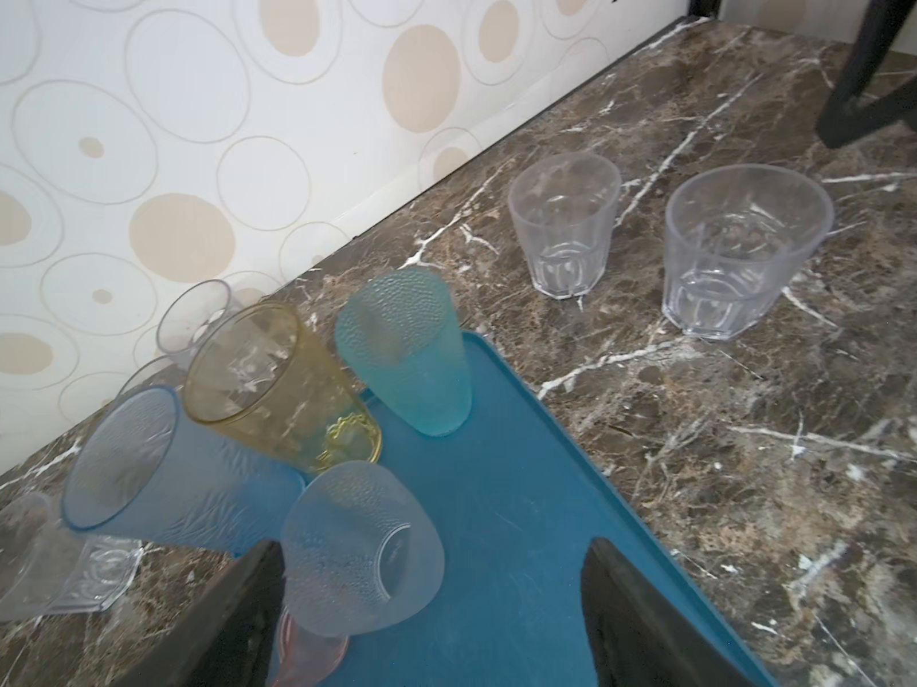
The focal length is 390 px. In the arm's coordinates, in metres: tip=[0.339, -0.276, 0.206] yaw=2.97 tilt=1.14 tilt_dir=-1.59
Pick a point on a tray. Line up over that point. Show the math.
Tray: pixel (510, 476)
Where the gripper would land: (522, 623)
Offset right in the image ≈ 0.005 m, ignoring height (the point only appears left of the landing spot because of the viewpoint)
Offset up in the image ≈ 0.084 m
Image right, in the arm's axes = (cos(yaw), sin(yaw)) = (cos(2.97), sin(2.97)) = (-0.985, 0.171)
Image up, in the arm's axes = (-sin(yaw), cos(yaw)) = (-0.171, -0.985)
Move = offset right * image right + offset up * image up = 0.005 * (-0.985, 0.171) + 0.084 * (-0.171, -0.985) = (-0.019, -0.082) m
New position = tip + move = (0.339, -0.276) + (-0.019, -0.082) = (0.320, -0.358) m
Distance to move = sqrt((-0.019)^2 + (-0.082)^2) = 0.084 m
Lined up to begin with (within 0.02 m)? 0.084 >= 0.02, so no
